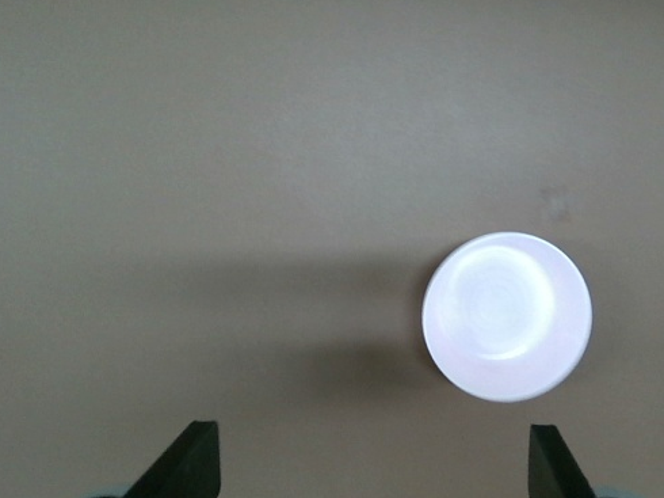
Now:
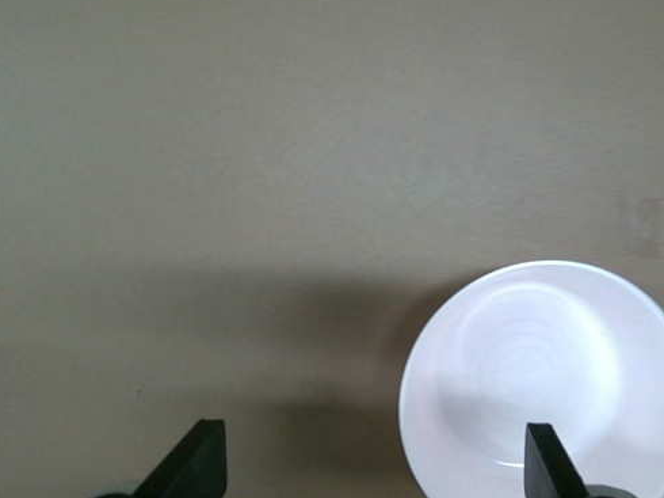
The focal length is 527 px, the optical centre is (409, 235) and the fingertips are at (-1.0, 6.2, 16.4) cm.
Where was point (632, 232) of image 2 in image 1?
[553, 208]
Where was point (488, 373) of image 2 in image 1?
[473, 304]
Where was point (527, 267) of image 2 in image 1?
[488, 237]
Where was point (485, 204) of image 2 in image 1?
[458, 199]
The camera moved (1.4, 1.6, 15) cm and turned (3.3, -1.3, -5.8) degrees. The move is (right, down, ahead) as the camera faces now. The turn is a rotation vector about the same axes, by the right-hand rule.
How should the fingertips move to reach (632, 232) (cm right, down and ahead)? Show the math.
Match in image 1: (553, 208)
Lens distortion: small
With the camera's turn undone = (553, 208) rotated by (-3.3, 1.3, 5.8) degrees = (566, 254)
Disparity in x = 566 - 632 = -66 px
Pixels from centre = 566 - 409 = 157 px
Depth = (focal length * move right - pixels from centre * move ahead) / disparity = (527 * 1.4 - 157 * 15) / (-66) = (737.8 - 2355) / (-66) = -1617.2 / (-66) = 24.5 cm
Right of the camera = (x - centre x) * depth / focal length = (632 - 409) * 24.5 / 527 = 10.4 cm
Down from the camera = (y - centre y) * depth / focal length = (232 - 235) * 24.5 / 527 = -0.1 cm
Offset = (right, down, depth) - fingertips = (10.4, -0.1, 24.5) - (-1.0, 6.2, 16.4) = (11.4, -6.3, 8.1) cm
Is that point where the fingertips would close? no
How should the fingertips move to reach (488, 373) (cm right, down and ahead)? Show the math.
Match in image 1: (473, 304)
Lens distortion: small
With the camera's turn undone = (473, 304) rotated by (-3.3, 1.3, 5.8) degrees = (477, 342)
Disparity in y = 342 - 373 = -31 px
Pixels from centre = 342 - 235 = 107 px
Depth = (focal length * move down - pixels from centre * move ahead) / disparity = (527 * 1.6 - 107 * 15) / (-31) = (843.2 - 1605) / (-31) = -761.8 / (-31) = 24.6 cm
Right of the camera = (x - centre x) * depth / focal length = (488 - 409) * 24.6 / 527 = 3.7 cm
Down from the camera = (y - centre y) * depth / focal length = (373 - 235) * 24.6 / 527 = 6.4 cm
Offset = (right, down, depth) - fingertips = (3.7, 6.4, 24.6) - (-1.0, 6.2, 16.4) = (4.7, 0.2, 8.2) cm
Is that point where the fingertips would close? no
